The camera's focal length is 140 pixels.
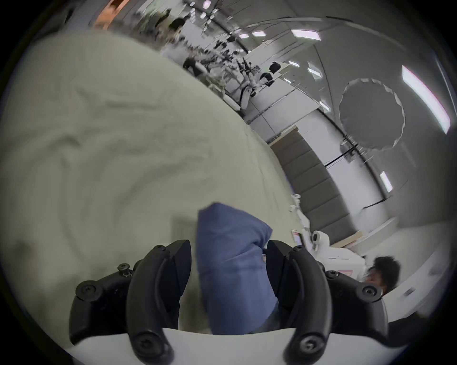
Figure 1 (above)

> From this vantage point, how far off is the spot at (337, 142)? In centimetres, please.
559.8cm
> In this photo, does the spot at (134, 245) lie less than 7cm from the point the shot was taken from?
No
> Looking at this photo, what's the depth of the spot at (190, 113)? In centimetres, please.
34.1cm
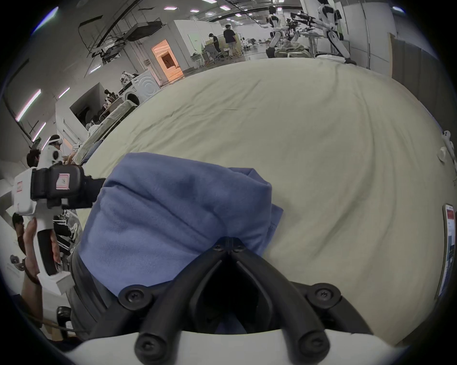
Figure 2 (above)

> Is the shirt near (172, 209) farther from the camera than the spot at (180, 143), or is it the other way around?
The spot at (180, 143)
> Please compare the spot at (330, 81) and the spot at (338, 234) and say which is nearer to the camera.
The spot at (338, 234)
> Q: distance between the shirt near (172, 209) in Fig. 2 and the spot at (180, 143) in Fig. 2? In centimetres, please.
11.7cm
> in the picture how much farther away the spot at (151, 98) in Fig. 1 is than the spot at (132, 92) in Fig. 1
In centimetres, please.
4.0cm
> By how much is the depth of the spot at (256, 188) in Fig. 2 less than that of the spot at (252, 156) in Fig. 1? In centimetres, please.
44.3cm
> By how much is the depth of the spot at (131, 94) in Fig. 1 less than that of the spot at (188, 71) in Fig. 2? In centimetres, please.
505.0cm
